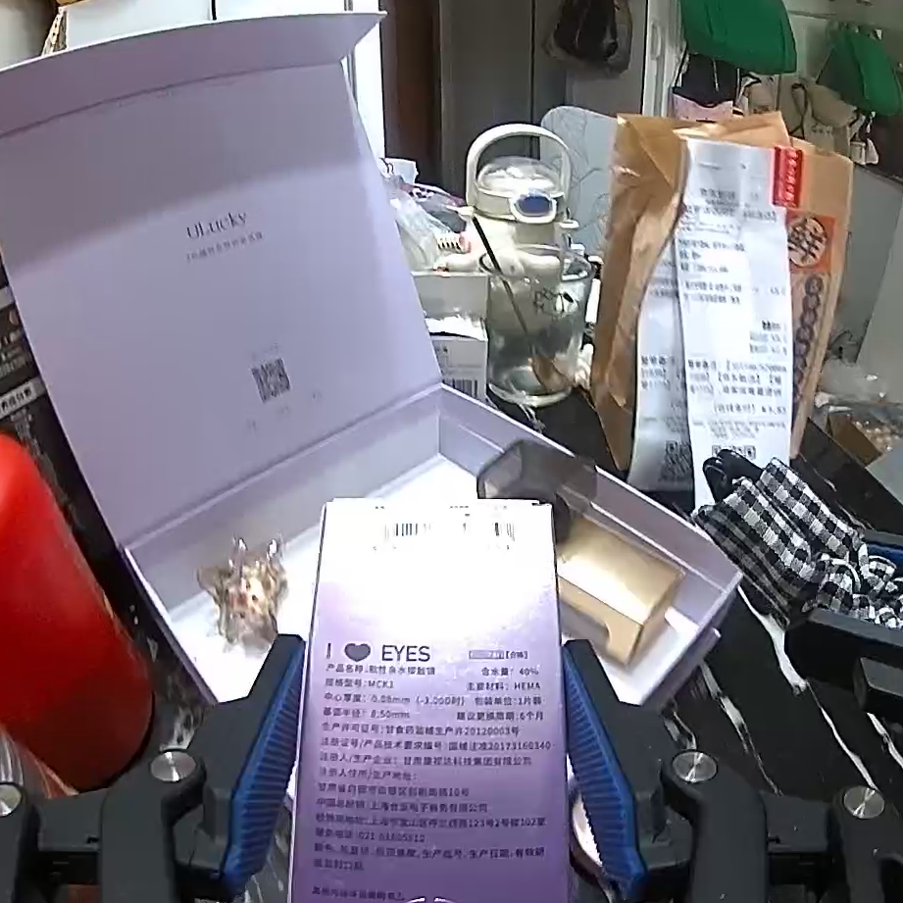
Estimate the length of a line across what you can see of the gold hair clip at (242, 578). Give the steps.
Real size ≈ 5.6 cm
Edge pixels: (241, 646), (244, 541)
Size in the image = √((244 − 241)² + (646 − 541)²) = 105 px
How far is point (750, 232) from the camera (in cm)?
30.4
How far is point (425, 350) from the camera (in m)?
0.370
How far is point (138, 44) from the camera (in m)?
0.193
